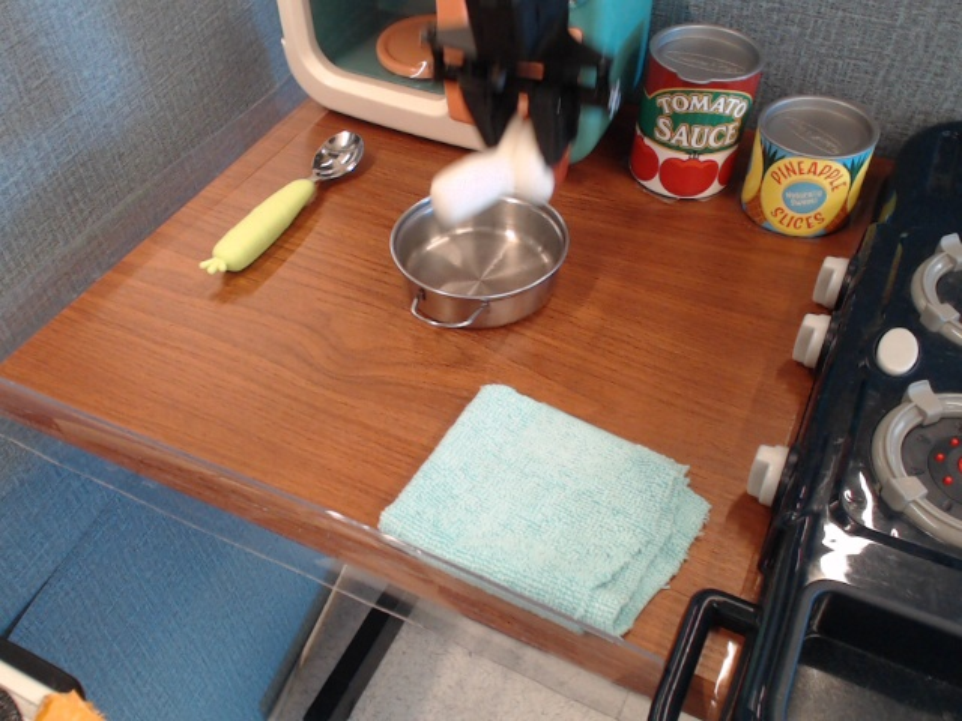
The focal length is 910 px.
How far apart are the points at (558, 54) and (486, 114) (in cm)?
5.8
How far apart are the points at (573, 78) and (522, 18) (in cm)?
4.4
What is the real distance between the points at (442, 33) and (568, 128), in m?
0.08
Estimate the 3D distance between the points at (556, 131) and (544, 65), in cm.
3.7
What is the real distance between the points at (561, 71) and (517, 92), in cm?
2.9
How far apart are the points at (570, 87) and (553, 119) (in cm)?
1.7
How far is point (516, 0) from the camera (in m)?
0.41
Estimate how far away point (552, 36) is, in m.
0.44
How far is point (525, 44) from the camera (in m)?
0.43
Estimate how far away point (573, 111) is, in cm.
47.7
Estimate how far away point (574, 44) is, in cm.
43.6
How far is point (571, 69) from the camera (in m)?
0.43
